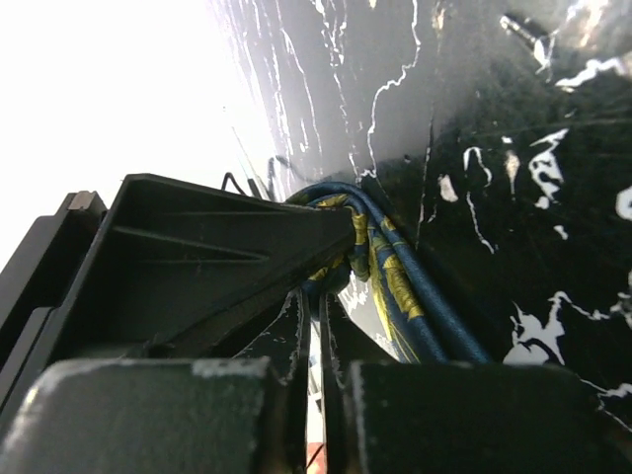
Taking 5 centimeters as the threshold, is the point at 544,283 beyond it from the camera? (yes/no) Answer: Yes.
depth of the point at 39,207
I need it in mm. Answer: 701 millimeters or so.
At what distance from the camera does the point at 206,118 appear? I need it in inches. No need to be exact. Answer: Close to 28 inches.
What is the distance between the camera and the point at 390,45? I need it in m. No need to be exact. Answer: Approximately 0.09 meters.
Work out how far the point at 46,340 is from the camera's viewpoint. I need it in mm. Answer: About 92 millimeters from the camera.
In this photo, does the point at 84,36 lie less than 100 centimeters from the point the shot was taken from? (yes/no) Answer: Yes.
